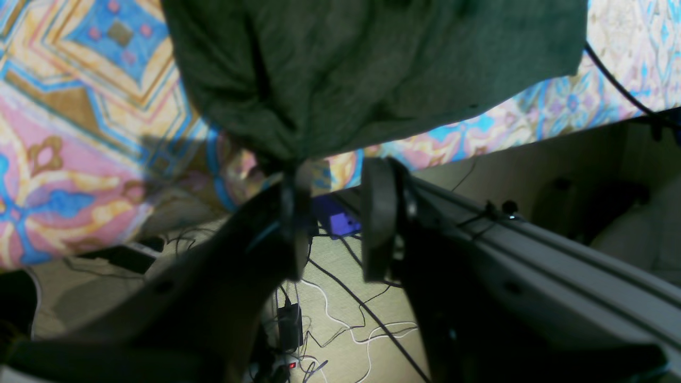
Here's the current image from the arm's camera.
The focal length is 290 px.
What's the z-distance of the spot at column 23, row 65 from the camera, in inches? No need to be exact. 4 inches
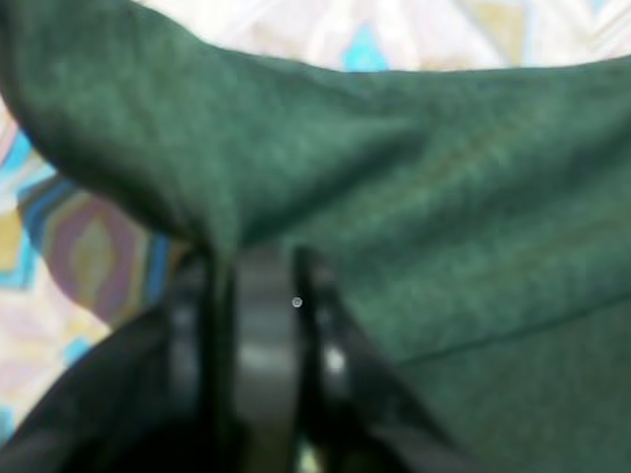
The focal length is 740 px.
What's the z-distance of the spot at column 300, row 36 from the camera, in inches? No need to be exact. 8 inches
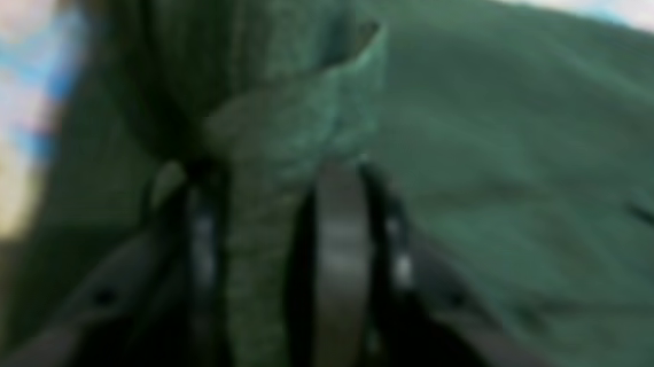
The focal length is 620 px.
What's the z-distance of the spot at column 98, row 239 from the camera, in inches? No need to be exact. 7 inches
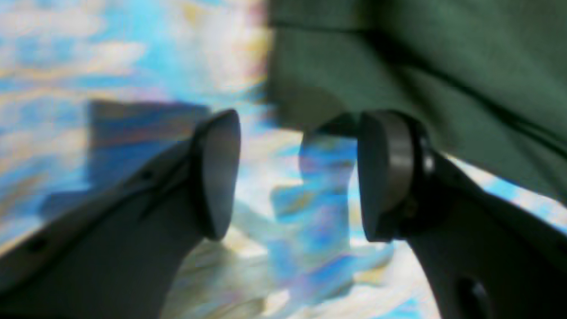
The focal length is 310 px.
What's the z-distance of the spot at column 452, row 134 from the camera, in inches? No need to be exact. 5 inches
